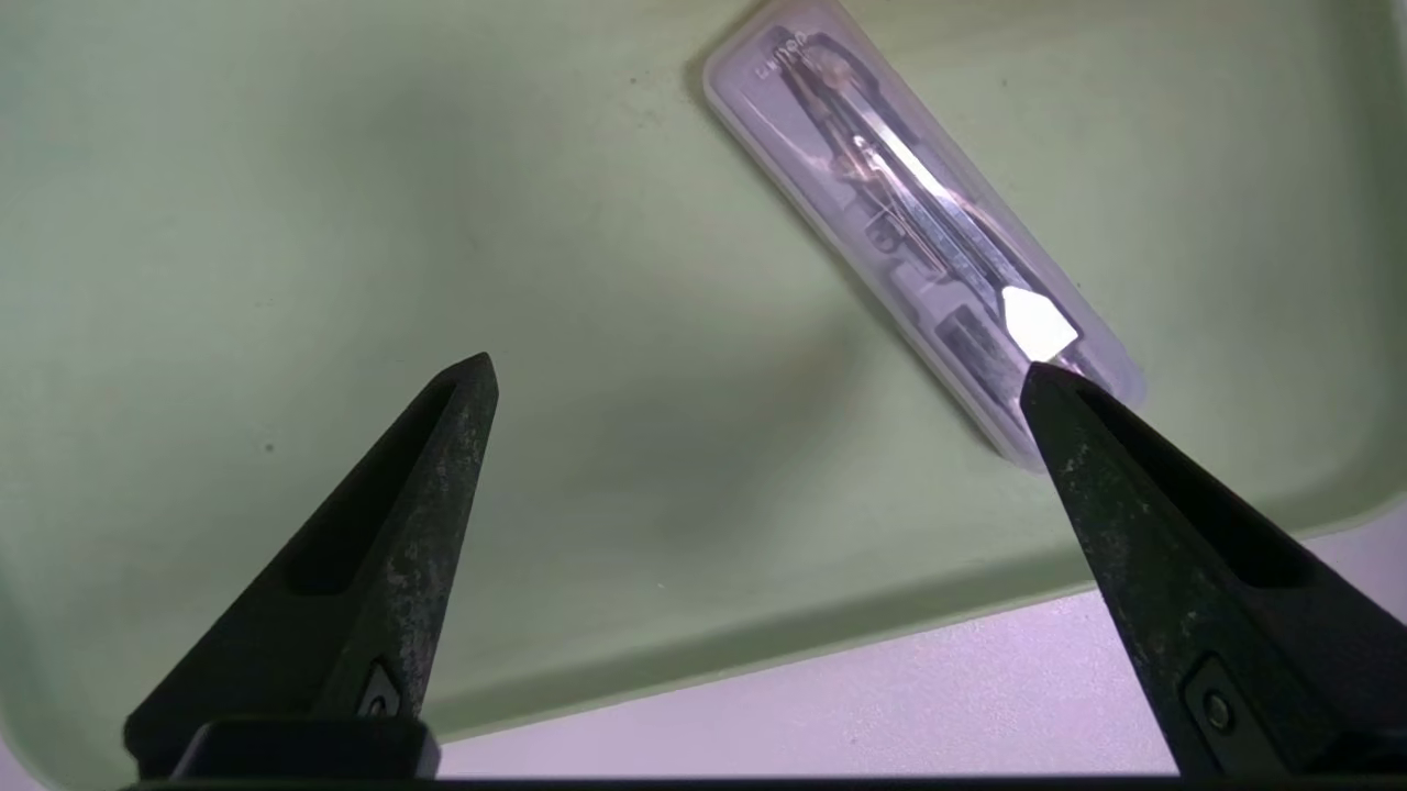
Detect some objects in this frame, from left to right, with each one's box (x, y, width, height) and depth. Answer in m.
green tray: [0, 0, 1407, 788], 0.185 m
clear plastic compass case: [705, 0, 439, 471], 0.162 m

